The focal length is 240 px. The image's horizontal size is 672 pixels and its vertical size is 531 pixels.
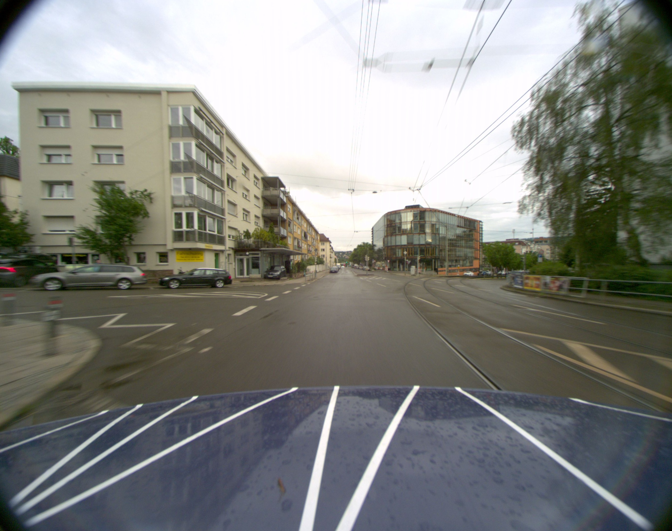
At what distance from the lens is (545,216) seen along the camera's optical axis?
626 inches

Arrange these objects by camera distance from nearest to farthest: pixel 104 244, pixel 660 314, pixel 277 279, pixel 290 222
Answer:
pixel 660 314
pixel 104 244
pixel 277 279
pixel 290 222

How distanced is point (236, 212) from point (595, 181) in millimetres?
29330

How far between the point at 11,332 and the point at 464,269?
8575cm

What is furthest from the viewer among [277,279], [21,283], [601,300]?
[277,279]

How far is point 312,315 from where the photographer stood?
25.9 feet

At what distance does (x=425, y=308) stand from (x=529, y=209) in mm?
14562

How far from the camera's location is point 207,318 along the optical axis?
7.42 meters

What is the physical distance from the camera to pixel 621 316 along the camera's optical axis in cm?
744

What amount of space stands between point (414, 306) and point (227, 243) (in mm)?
20693

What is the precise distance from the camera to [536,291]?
1364 cm

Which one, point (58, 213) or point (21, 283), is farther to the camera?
point (58, 213)

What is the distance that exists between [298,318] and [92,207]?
72.9 ft

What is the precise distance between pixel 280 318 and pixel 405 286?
11.0 metres

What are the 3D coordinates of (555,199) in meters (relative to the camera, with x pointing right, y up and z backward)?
(13.89, 4.36, -15.02)

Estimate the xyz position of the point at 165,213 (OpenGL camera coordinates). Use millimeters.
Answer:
(-13688, 4315, -18794)

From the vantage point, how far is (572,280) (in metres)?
14.0

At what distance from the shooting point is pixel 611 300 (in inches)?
391

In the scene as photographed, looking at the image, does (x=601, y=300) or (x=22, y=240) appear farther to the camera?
(x=22, y=240)

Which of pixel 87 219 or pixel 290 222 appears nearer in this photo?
pixel 87 219

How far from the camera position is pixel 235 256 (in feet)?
87.4

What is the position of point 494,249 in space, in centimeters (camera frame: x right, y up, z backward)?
(2784, 326, -4179)

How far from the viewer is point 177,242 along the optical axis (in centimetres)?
1896
